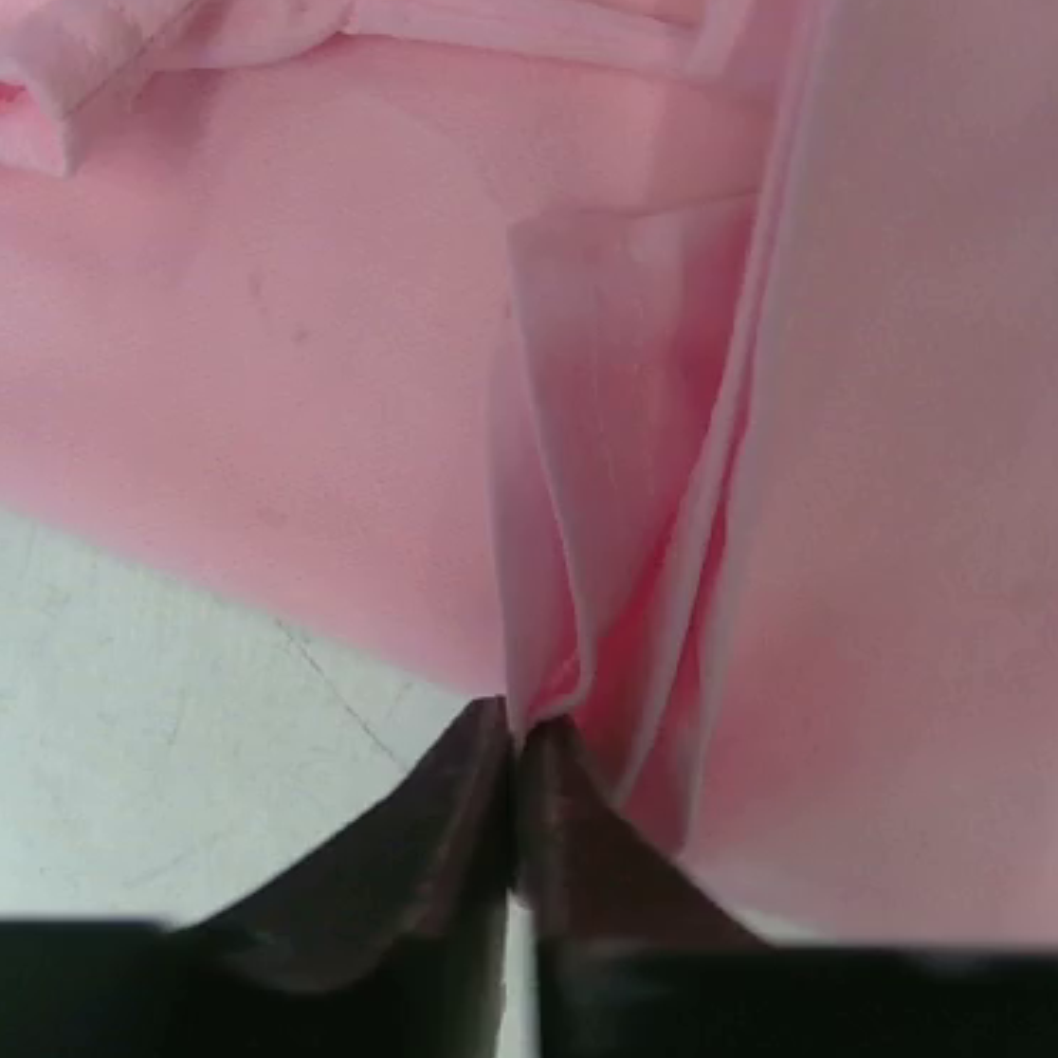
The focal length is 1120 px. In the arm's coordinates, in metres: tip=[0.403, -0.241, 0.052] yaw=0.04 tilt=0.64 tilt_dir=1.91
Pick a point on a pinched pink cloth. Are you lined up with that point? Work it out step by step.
Pinched pink cloth: pixel (868, 356)
Where the gripper would land if it went straight down: (574, 653)
Offset right in the image ~ 0.043 m
Offset up in the image ~ 0.048 m
Image right, in the arm's axes = (cos(yaw), sin(yaw)) = (cos(0.04), sin(0.04)) = (0.999, 0.040)
Image up, in the arm's axes = (-sin(yaw), cos(yaw)) = (-0.040, 0.999)
Move = offset right * image right + offset up * image up = 0.043 * (0.999, 0.040) + 0.048 * (-0.040, 0.999) = (0.041, 0.050) m
New position = tip + move = (0.403, -0.241) + (0.041, 0.050) = (0.444, -0.191) m
Distance to move = sqrt(0.041**2 + 0.050**2) = 0.065 m
Lined up (within 0.02 m)? 0.065 >= 0.02, so no
